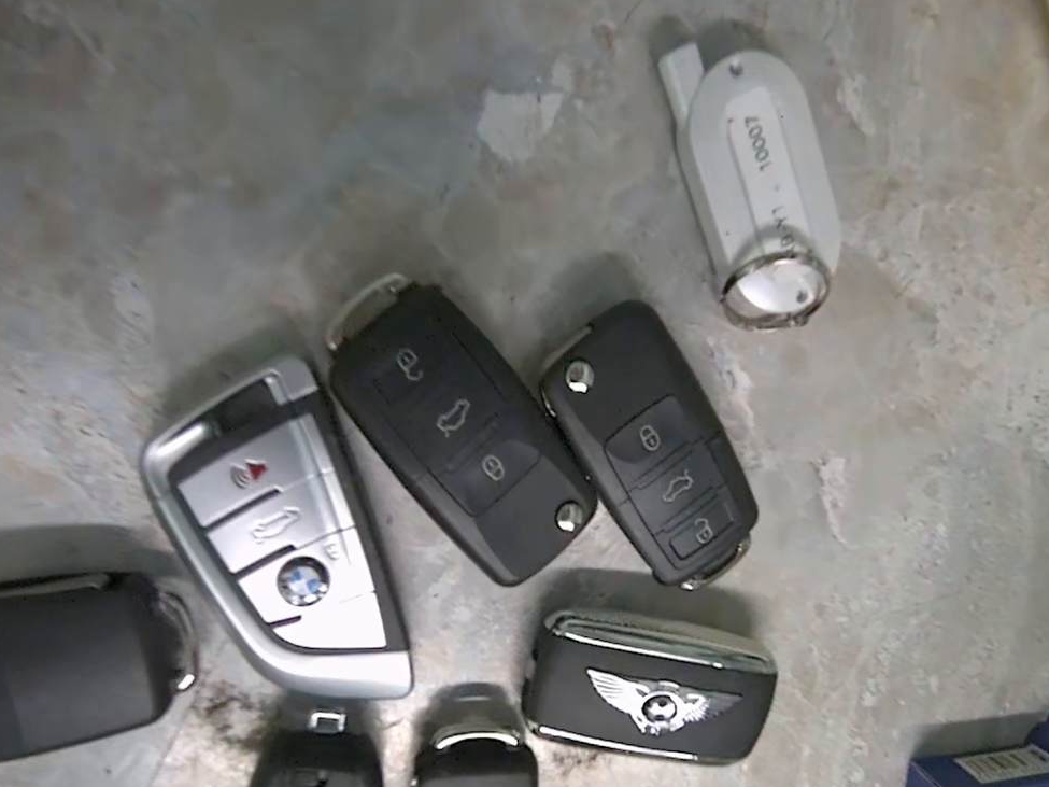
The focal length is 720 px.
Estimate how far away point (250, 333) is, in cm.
15.4
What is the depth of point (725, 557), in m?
0.187
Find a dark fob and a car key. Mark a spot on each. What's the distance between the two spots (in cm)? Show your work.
Dark fob: pixel (629, 403), depth ≈ 16.8 cm
Car key: pixel (428, 389), depth ≈ 15.5 cm
Gap in the image plane ≈ 4.4 cm
Depth gap = 16.8 − 15.5 = 1.3 cm
Total distance = √(gap in the image plane² + depth gap²) = √(4.4² + 1.3²) = 4.6 cm
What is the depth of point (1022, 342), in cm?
21.1
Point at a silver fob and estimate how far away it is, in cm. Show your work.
Location: (249, 474)
Edges: (219, 396), (327, 695)
Apparent size = √((327 − 219)² + (695 − 396)²) = 318 px
Real size ≈ 6.8 cm
Depth = focal length × real size / apparent size = 720 × 6.8 / 318 = 15.4 cm
